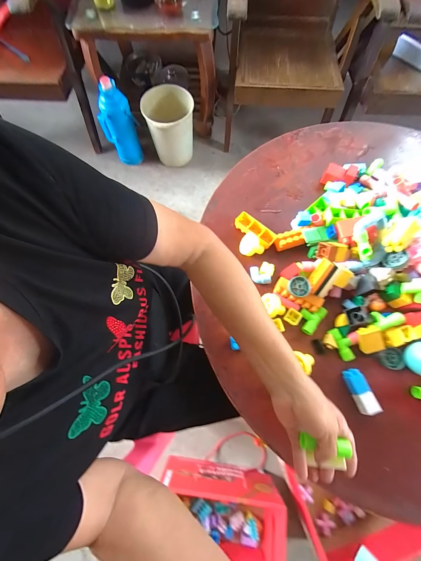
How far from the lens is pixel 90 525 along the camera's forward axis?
270mm

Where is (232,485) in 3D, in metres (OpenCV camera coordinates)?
(0.068, 0.626, 0.721)

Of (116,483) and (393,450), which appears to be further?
(393,450)

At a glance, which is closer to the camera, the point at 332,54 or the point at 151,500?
the point at 151,500

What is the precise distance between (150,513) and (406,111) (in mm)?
1598

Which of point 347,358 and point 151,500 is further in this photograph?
point 347,358

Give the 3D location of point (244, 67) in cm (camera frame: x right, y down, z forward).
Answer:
(14.4, -90.9, 101.0)

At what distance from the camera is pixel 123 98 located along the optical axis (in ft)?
3.72

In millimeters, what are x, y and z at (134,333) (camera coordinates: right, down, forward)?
(-106, 74, 329)

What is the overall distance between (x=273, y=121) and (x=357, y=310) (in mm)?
1168

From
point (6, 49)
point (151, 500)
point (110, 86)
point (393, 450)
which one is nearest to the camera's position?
point (151, 500)

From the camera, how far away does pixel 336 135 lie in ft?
2.00

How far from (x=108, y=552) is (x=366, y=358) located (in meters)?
0.47

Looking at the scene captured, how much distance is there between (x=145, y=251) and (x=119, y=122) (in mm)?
1230

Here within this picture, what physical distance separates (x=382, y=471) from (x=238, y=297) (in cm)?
39.3

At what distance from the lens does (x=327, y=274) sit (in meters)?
0.42

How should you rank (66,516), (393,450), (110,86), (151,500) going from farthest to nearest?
(110,86), (393,450), (151,500), (66,516)

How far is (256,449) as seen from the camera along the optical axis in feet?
2.83

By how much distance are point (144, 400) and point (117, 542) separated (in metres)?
0.18

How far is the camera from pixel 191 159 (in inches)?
54.21

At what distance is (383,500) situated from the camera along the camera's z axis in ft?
1.24

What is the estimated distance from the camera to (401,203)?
0.48 m

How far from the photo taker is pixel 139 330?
33.8cm
